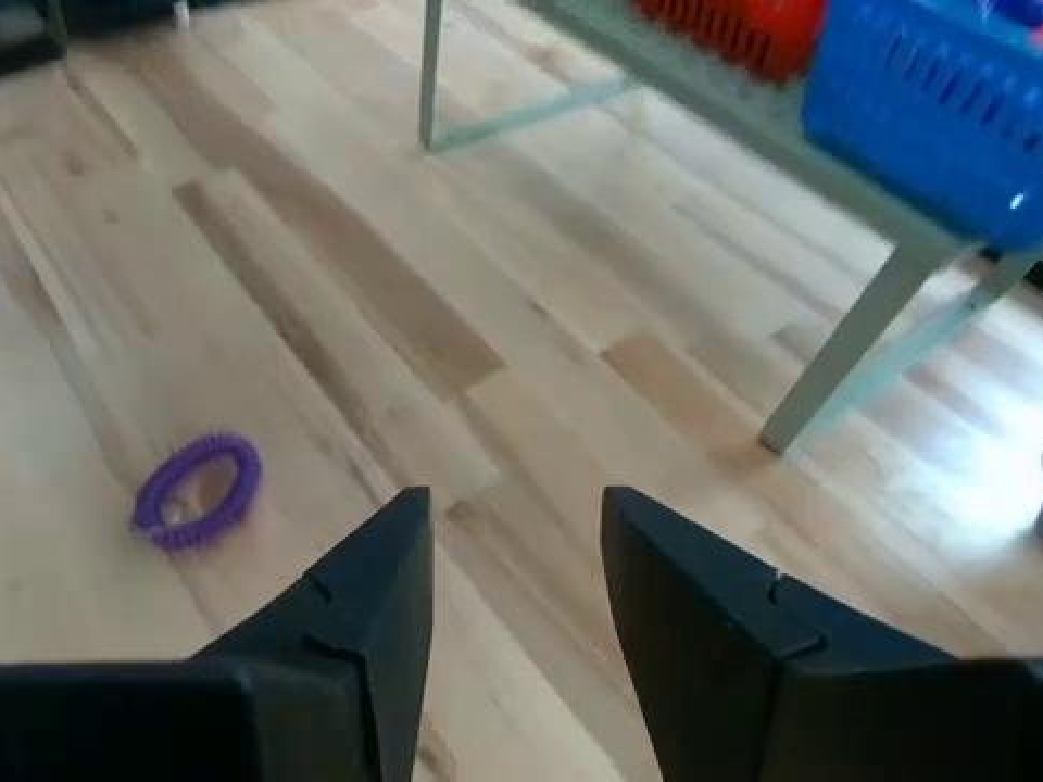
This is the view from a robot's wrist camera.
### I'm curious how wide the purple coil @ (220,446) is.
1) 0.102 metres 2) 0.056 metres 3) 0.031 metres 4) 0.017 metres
2) 0.056 metres

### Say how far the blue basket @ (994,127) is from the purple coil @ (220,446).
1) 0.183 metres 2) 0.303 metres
2) 0.303 metres

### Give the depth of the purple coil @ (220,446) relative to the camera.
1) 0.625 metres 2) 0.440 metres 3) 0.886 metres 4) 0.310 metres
4) 0.310 metres

